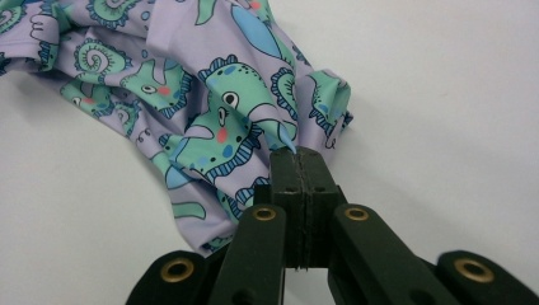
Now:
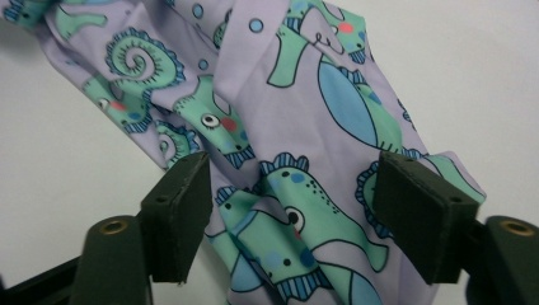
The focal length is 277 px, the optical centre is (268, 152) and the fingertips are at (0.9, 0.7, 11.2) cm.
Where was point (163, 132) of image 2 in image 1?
[119, 108]
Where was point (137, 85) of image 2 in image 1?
[96, 75]
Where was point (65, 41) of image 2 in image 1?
[55, 63]
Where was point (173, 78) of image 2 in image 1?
[123, 67]
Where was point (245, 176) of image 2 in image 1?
[177, 122]
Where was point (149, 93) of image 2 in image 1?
[103, 77]
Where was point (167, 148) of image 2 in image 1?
[122, 117]
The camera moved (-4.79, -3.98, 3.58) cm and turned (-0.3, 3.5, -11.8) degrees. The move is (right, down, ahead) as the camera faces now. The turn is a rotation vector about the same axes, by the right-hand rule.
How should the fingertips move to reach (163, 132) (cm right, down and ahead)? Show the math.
Match in image 1: (119, 108)
Lens distortion: small
Without the rotation = (119, 108) rotated by (0.3, -3.5, 11.8) degrees = (109, 73)
Parallax in y = 73 − 132 = -59 px
Pixels from centre = 73 − 152 = -79 px
Depth = (focal length × move down − pixels from centre × move ahead) / parallax = (277 × (-3.98) − (-79) × 3.58) / (-59) = (-1102.46 − (-282.82)) / (-59) = -819.64 / (-59) = 13.9 cm
Right of the camera = (x − centre x) × depth / focal length = (163 − 268) × 13.9 / 277 = -5.3 cm
Down from the camera = (y − centre y) × depth / focal length = (132 − 152) × 13.9 / 277 = -1.0 cm
From the fingertips = (right, down, depth) − fingertips = (-5.3, -1.0, 13.9) − (0.9, 0.7, 11.2) = (-6.2, -1.7, 2.7) cm
Between the fingers? no
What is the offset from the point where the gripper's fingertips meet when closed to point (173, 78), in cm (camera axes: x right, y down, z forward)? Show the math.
Match in image 1: (123, 67)
Lens distortion: small
Without the rotation = (123, 67) rotated by (0.3, -3.5, 11.8) degrees = (122, 32)
Parallax in x = 122 − 173 = -51 px
Pixels from centre = 122 − 268 = -146 px
Depth = (focal length × move right − pixels from centre × move ahead) / parallax = (277 × (-4.79) − (-146) × 3.58) / (-51) = (-1326.83 − (-522.68)) / (-51) = -804.15 / (-51) = 15.8 cm
Right of the camera = (x − centre x) × depth / focal length = (173 − 268) × 15.8 / 277 = -5.4 cm
Down from the camera = (y − centre y) × depth / focal length = (78 − 152) × 15.8 / 277 = -4.2 cm
From the fingertips = (right, down, depth) − fingertips = (-5.4, -4.2, 15.8) − (0.9, 0.7, 11.2) = (-6.3, -4.9, 4.6) cm
Between the fingers? no
